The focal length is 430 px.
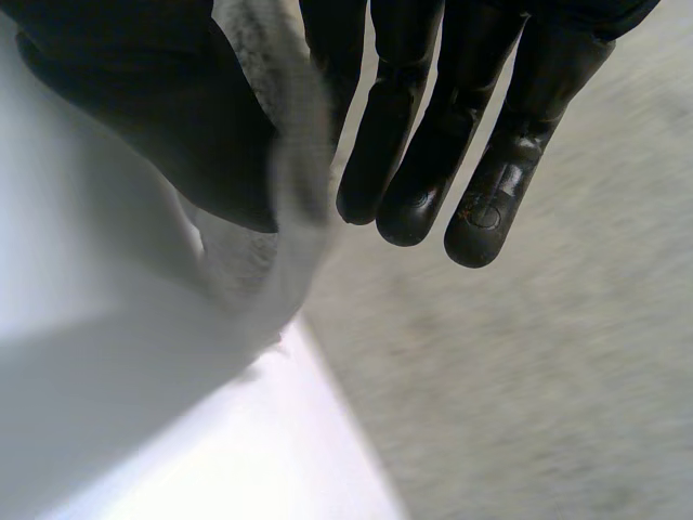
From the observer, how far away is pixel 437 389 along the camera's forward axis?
59.0cm

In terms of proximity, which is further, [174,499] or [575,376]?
[575,376]

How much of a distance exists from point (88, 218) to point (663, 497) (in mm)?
721

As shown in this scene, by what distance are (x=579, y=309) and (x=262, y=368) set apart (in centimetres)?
40.7

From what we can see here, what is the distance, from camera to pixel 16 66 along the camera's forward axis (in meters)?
0.37

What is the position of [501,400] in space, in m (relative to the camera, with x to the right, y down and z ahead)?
(0.214, 0.193, 0.571)

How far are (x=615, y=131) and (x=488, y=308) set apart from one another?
27.6 centimetres

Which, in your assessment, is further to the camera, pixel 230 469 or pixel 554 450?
pixel 554 450

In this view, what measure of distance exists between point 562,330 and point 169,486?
0.49m

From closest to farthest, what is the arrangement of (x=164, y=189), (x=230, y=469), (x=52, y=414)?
(x=52, y=414) < (x=230, y=469) < (x=164, y=189)

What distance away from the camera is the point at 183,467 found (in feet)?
1.07

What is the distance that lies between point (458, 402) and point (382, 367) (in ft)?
0.37

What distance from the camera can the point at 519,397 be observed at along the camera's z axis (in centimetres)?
56.6

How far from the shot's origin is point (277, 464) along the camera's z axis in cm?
41.4

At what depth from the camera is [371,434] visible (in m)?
0.61

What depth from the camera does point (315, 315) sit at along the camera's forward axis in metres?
0.63

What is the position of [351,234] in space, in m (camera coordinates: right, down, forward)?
(0.012, -0.031, 0.615)

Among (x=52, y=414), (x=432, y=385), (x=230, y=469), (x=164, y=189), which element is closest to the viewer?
(x=52, y=414)

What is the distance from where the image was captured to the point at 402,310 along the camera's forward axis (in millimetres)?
599

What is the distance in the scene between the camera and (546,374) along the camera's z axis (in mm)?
558

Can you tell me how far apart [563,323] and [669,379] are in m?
0.14

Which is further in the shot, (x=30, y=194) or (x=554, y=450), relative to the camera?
(x=554, y=450)

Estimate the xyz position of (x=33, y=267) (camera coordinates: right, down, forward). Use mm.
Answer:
(-217, 7, 297)
